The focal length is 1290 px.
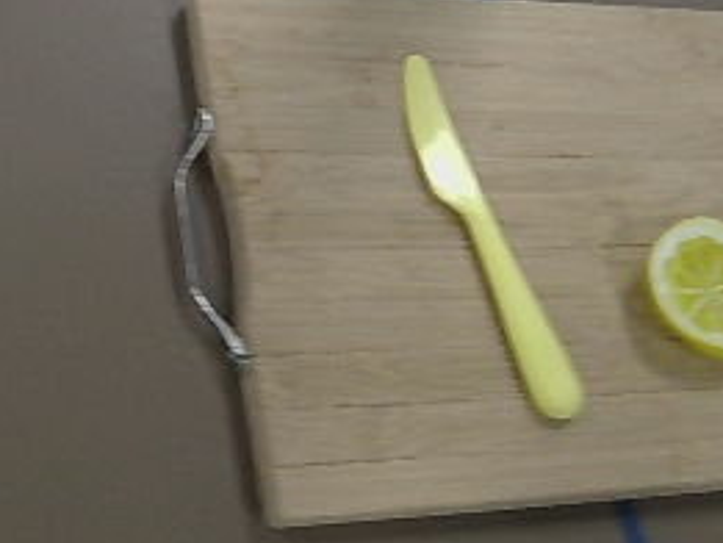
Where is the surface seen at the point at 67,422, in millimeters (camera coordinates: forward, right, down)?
(489, -112, 58)

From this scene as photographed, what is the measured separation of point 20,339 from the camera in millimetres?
491

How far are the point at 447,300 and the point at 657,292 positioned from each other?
0.108 meters

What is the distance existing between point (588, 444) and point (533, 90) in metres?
0.172

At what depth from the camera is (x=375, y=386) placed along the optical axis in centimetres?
53.7

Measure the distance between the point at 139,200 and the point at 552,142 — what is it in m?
0.209

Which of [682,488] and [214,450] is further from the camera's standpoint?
[682,488]

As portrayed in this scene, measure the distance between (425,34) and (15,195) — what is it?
0.708 ft

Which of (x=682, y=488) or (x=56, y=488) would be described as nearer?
(x=56, y=488)

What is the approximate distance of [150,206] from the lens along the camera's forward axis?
529mm

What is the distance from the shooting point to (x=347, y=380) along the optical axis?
0.532m

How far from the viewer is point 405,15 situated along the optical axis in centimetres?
61.3

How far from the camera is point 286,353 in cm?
52.4

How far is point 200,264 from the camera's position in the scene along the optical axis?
0.529 meters

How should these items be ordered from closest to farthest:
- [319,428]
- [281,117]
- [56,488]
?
[56,488]
[319,428]
[281,117]

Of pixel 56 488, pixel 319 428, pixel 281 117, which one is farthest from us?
pixel 281 117

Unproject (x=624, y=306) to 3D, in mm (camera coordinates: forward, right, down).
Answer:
(609, 119, 15)

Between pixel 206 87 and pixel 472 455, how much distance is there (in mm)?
192

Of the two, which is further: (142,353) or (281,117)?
(281,117)

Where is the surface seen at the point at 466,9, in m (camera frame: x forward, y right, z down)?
(0.633, 0.051, -0.128)

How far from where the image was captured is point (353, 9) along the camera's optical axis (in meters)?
0.599

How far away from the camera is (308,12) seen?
58.7 centimetres

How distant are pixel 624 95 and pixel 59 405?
33.0cm
